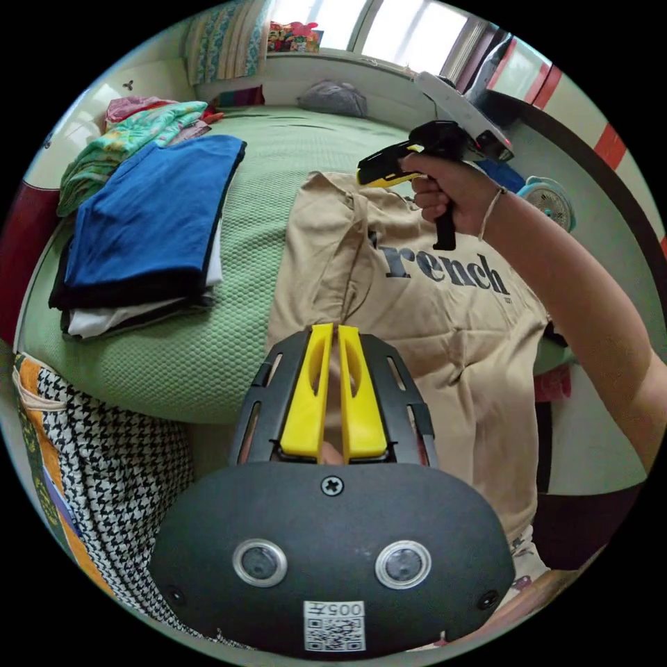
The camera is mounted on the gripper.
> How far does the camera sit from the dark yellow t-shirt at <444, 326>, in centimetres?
25.0 centimetres
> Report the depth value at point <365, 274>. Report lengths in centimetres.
25.2 centimetres
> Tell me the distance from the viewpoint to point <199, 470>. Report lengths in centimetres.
47.7 centimetres
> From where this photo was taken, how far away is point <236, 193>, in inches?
10.0 inches
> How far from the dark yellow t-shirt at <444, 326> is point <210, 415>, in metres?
0.335 metres
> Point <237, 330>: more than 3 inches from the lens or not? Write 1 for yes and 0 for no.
1
